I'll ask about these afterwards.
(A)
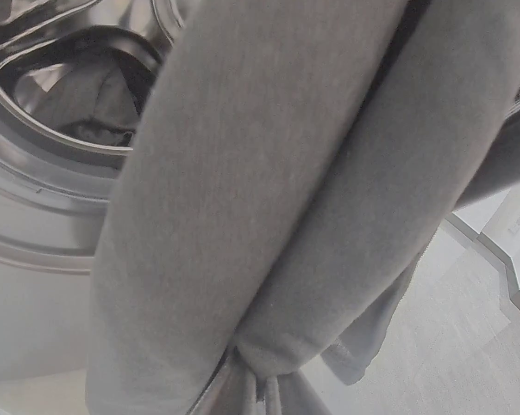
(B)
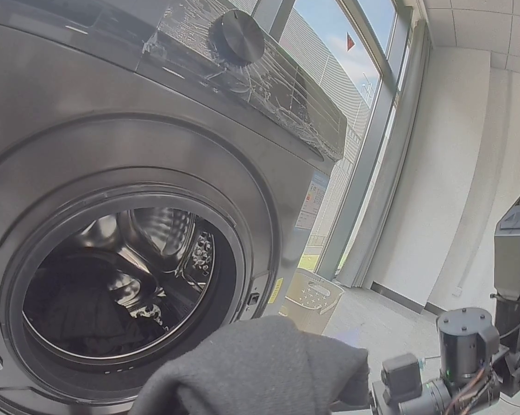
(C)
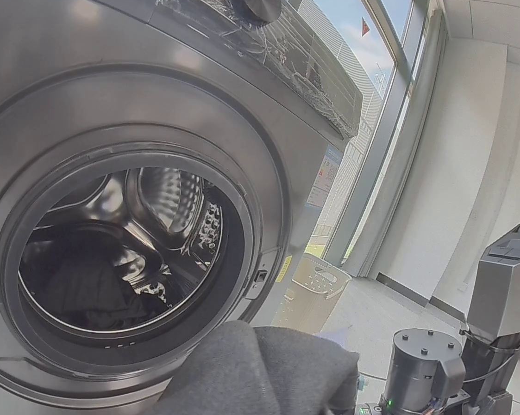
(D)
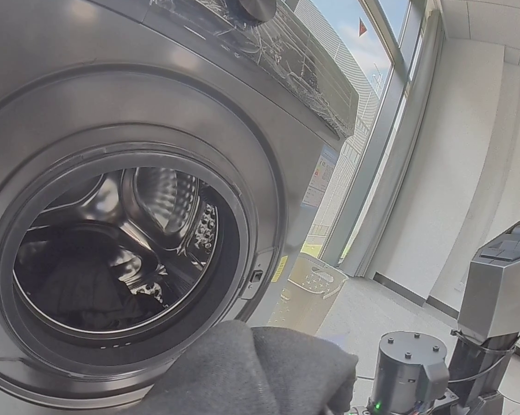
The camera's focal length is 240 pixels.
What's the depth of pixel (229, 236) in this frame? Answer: approximately 35.2 cm
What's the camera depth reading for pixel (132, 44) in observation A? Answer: approximately 31.2 cm
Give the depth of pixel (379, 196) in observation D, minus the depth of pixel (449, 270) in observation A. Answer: 99.6 cm
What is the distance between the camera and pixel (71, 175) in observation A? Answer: approximately 14.4 cm
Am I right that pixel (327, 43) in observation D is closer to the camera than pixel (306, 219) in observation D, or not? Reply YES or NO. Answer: NO
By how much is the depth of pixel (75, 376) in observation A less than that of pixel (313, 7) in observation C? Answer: 71.8 cm
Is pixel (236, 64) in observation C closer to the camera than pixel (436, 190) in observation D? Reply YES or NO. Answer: YES
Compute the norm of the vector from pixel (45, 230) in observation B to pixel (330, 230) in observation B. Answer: approximately 213.0 cm
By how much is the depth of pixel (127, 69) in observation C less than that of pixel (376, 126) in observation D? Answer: 177.8 cm
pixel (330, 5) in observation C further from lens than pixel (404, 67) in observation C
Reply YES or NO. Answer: NO
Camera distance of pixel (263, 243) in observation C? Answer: approximately 37.9 cm
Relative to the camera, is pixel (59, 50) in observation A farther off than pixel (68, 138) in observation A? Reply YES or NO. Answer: YES
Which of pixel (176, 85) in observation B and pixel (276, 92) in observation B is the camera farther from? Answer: pixel (276, 92) in observation B
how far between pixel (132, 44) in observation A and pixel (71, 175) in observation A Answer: approximately 29.7 cm
